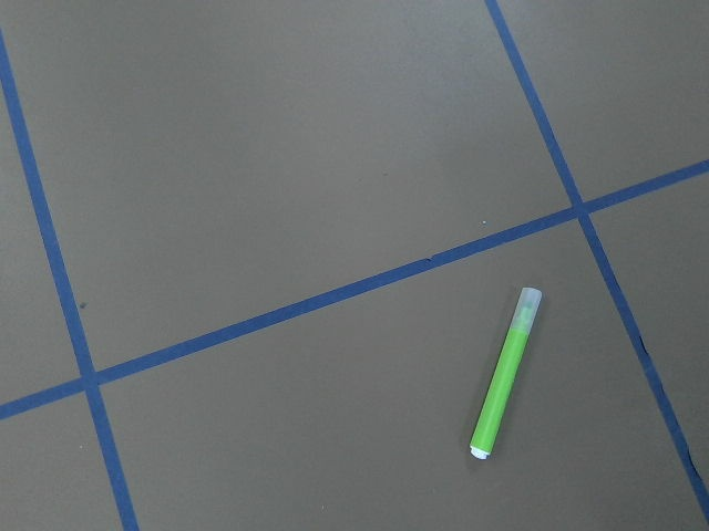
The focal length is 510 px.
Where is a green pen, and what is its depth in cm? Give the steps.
Position in the image: (530, 298)
Endpoints: (477, 457), (533, 287)
Size in pixels = √((533 − 477)² + (457 − 287)²) = 179 px
True size ≈ 13.6 cm
Distance = focal length × true size ÷ size in pixels = 510 × 13.6 ÷ 179 = 38.7 cm
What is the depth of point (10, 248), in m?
0.387
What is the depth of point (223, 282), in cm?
39.5
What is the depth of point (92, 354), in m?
0.380
